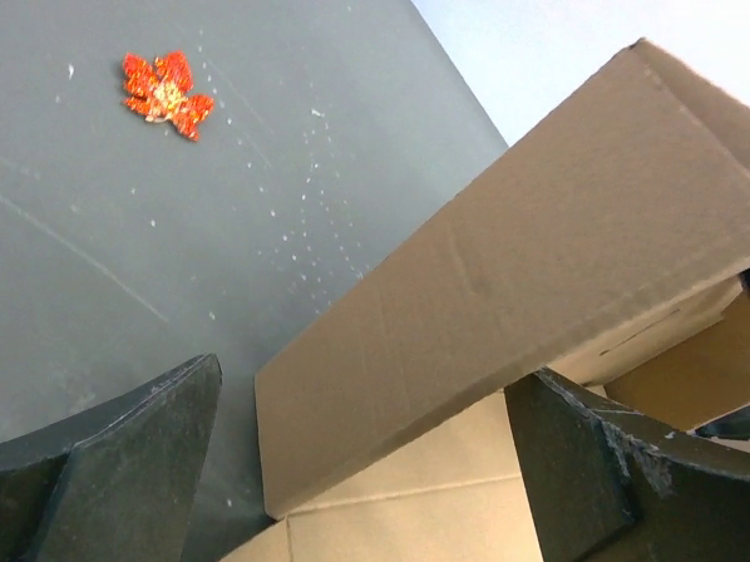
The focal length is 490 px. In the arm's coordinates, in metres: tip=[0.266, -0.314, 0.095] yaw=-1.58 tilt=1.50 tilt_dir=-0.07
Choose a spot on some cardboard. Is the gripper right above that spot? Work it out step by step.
Cardboard: at (592, 235)
Where the gripper would land: (225, 435)
Gap right in the image: about 0.008 m
Gap up in the image: about 0.007 m
Image right, in the arm's axes = (cos(yaw), sin(yaw)) = (cos(-1.58), sin(-1.58)) = (-0.009, -1.000)
Image up, in the arm's axes = (-sin(yaw), cos(yaw)) = (1.000, -0.009)
Move = gap right * image right + gap up * image up = 0.008 * (-0.009, -1.000) + 0.007 * (1.000, -0.009) = (0.007, -0.008) m
Target = tip + move = (0.266, -0.314) + (0.007, -0.008) = (0.273, -0.322) m
Distance to move = sqrt(0.007^2 + (-0.008)^2) = 0.011 m
Lined up (within 0.02 m)? 0.011 < 0.02, so yes
